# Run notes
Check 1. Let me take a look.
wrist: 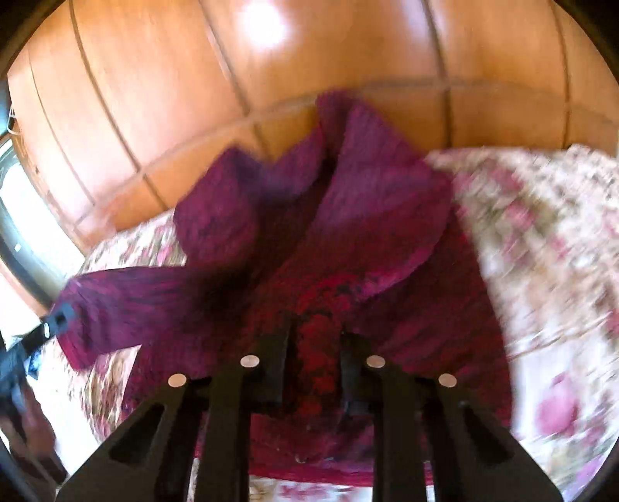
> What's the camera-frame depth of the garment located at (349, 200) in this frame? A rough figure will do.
25 cm
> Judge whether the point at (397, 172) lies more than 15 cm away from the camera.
Yes
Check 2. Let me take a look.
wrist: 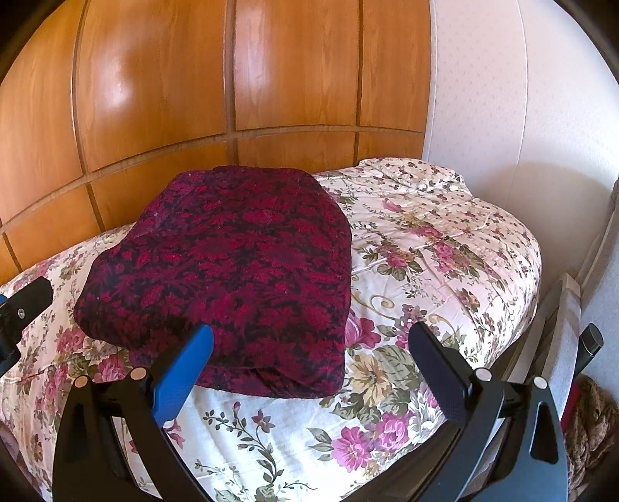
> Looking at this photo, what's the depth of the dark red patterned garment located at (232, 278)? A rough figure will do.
15 cm
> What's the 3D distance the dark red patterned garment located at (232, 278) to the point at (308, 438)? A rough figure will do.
15 cm
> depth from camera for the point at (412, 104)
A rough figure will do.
73 cm
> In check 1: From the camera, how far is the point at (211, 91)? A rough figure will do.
37 cm
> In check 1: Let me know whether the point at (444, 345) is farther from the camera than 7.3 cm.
Yes
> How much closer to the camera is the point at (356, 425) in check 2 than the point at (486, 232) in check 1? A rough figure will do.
6 cm
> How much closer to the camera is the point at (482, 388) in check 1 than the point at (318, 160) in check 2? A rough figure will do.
57 cm
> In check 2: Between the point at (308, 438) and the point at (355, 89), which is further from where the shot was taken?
The point at (355, 89)
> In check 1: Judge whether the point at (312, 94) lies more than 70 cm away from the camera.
No
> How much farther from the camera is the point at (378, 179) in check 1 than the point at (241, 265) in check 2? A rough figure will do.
9 cm
